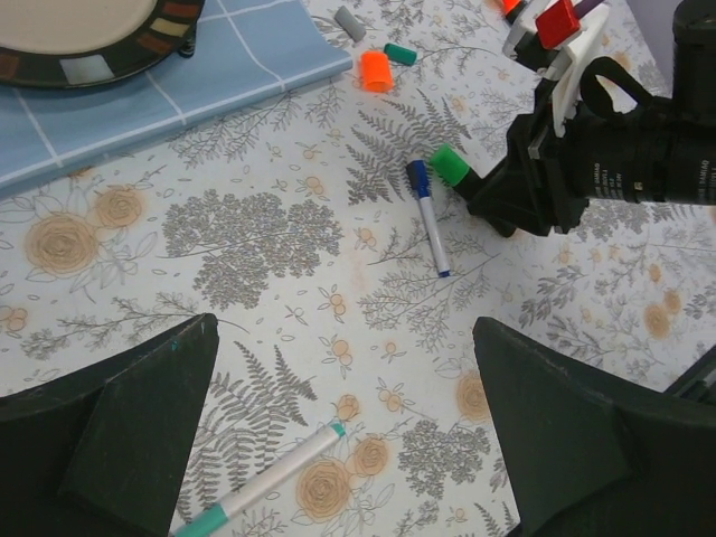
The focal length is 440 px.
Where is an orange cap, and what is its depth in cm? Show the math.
Position in the image: (376, 73)
Edge pixels: (372, 50), (380, 92)
Apparent span = √((380 − 372)² + (92 − 50)²) = 43 px
Actual span ≈ 3.6 cm
Distance = focal length × actual span / apparent span = 440 × 3.6 / 43 = 36.8 cm
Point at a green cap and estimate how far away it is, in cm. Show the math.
Position in the image: (445, 161)
Edge pixels: (436, 152), (462, 179)
Apparent span = √((462 − 436)² + (179 − 152)²) = 37 px
Actual span ≈ 3.4 cm
Distance = focal length × actual span / apparent span = 440 × 3.4 / 37 = 40.4 cm
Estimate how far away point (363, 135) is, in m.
0.380
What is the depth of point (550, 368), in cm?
9.6
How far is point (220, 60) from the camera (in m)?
0.339
